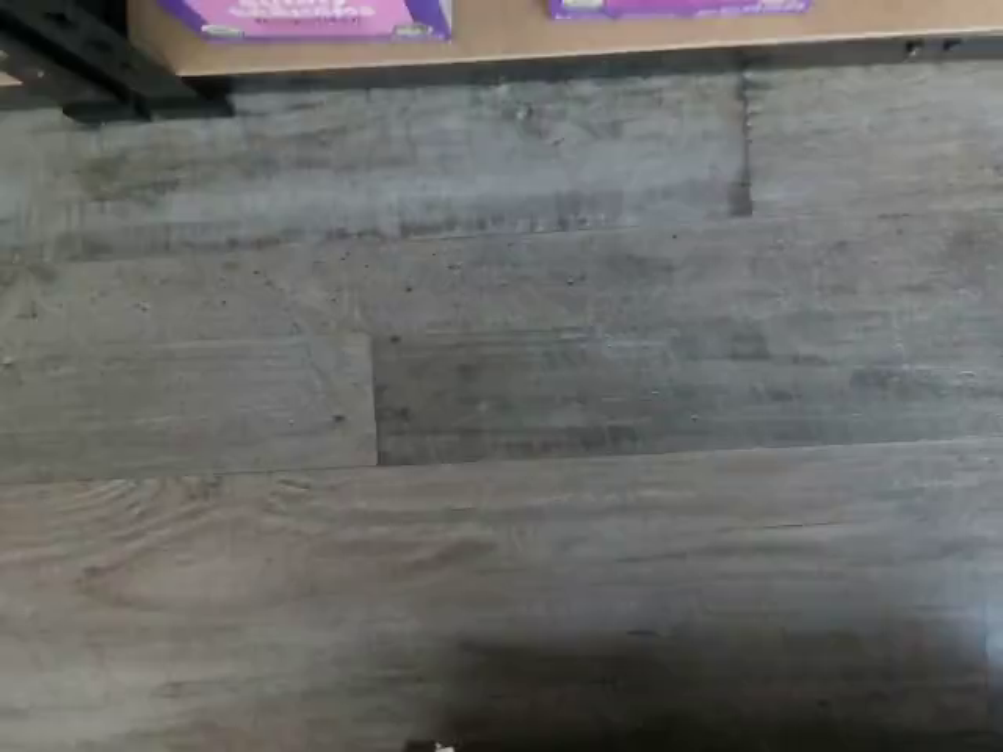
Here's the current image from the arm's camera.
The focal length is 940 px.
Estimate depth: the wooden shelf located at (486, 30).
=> Roughly 52.2cm
